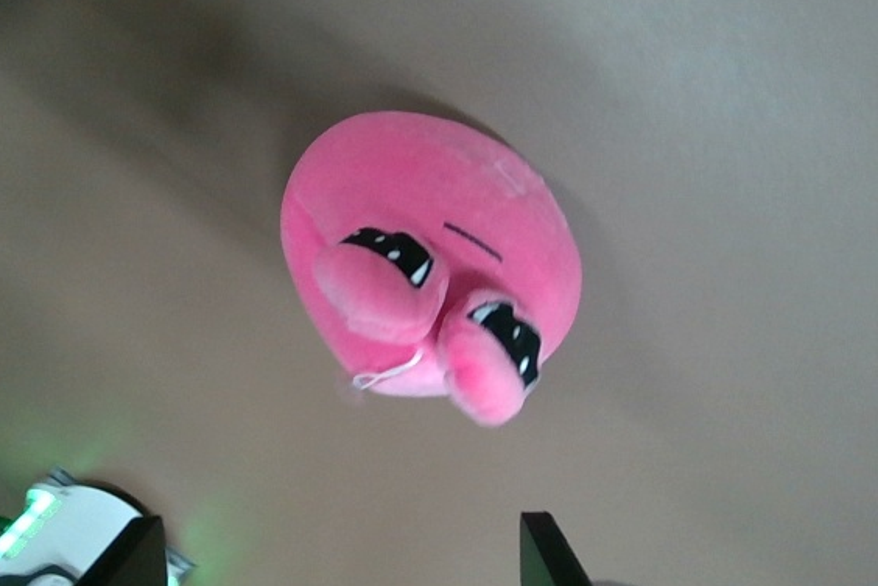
Question: would the toy seen at (433, 259) be more than 32 centimeters across
Yes or no?
Answer: No.

Question: What's the distance to the toy seen at (433, 259) from the camera position? Roughly is fine. Reply in plain English.
Answer: Relative to the camera, the toy seen at (433, 259) sits at a depth of 26 centimeters.

